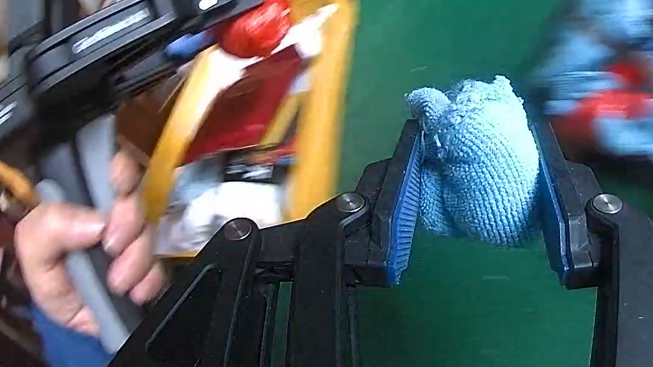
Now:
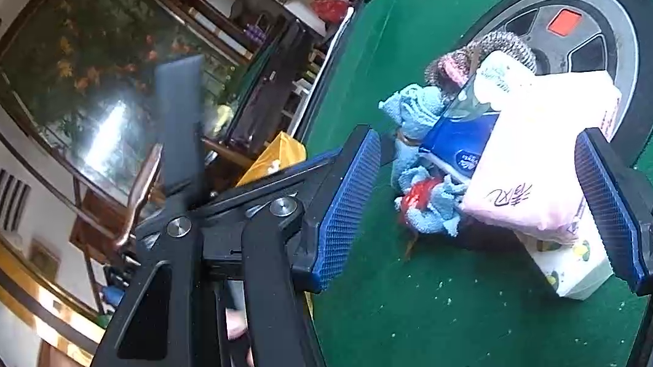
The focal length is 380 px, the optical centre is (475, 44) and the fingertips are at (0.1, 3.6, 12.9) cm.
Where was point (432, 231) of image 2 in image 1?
[628, 153]
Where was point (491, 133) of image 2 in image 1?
out of view
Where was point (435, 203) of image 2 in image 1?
[652, 118]
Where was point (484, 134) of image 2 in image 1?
out of view
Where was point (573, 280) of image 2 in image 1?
out of view
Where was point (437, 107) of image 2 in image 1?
[647, 16]
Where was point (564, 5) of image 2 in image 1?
out of view
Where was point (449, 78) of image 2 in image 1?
out of view
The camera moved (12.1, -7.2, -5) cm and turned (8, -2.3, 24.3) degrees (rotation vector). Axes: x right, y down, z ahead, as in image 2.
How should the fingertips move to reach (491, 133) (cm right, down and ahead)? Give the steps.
Same point in image 1: out of view, so can't triangulate
Depth ≈ 18.5 cm
Right of the camera = (x - centre x) · depth / focal length = (491 - 475) · 18.5 / 380 = 0.8 cm
Down from the camera = (y - centre y) · depth / focal length = (133 - 44) · 18.5 / 380 = 4.3 cm
From the fingertips = (right, down, depth) - fingertips = (0.8, 4.3, 18.5) - (0.1, 3.6, 12.9) = (0.7, 0.7, 5.6) cm
Would closing now pinch that exact spot? no
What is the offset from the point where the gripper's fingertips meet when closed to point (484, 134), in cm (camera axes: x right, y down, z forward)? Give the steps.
Same point in image 1: out of view, so can't triangulate
Depth ≈ 20.2 cm
Right of the camera = (x - centre x) · depth / focal length = (484 - 475) · 20.2 / 380 = 0.5 cm
Down from the camera = (y - centre y) · depth / focal length = (134 - 44) · 20.2 / 380 = 4.8 cm
From the fingertips = (right, down, depth) - fingertips = (0.5, 4.8, 20.2) - (0.1, 3.6, 12.9) = (0.4, 1.2, 7.3) cm
Would closing now pinch that exact spot? no
